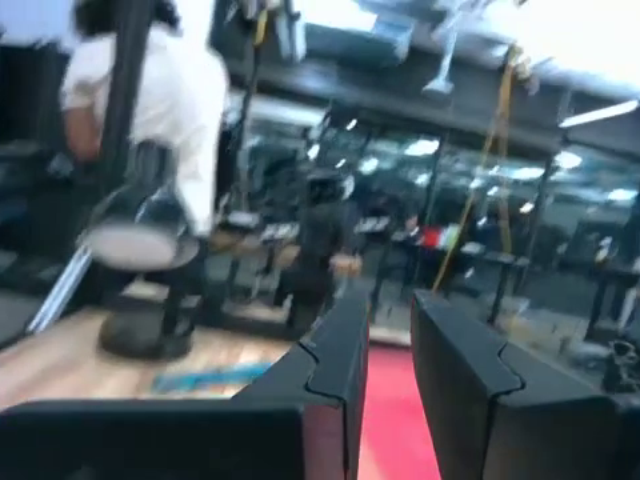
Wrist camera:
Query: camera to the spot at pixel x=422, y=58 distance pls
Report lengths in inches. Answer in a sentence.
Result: The z-distance from the camera to the spot at pixel x=422, y=58 is 180.7 in.
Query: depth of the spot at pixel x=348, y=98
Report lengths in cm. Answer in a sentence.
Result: From the lens, the spot at pixel x=348, y=98 is about 467.9 cm away.
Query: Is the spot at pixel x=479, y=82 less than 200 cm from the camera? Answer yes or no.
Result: No
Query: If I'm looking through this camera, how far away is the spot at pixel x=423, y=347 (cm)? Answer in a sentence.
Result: The spot at pixel x=423, y=347 lies at roughly 9.2 cm from the camera.
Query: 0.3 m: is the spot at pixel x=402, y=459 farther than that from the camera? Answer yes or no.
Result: Yes
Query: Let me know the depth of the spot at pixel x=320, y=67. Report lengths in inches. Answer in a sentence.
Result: Looking through the camera, the spot at pixel x=320, y=67 is about 182.9 in away.
